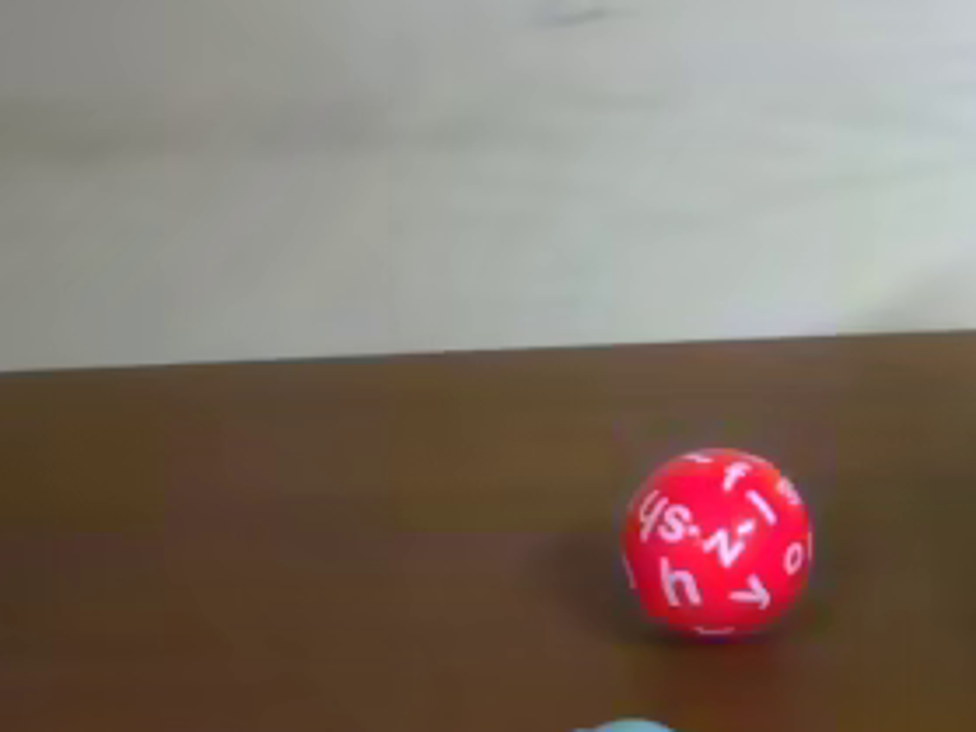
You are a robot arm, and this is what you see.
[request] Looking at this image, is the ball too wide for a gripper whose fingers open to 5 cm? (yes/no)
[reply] yes
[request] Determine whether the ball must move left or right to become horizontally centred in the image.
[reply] left
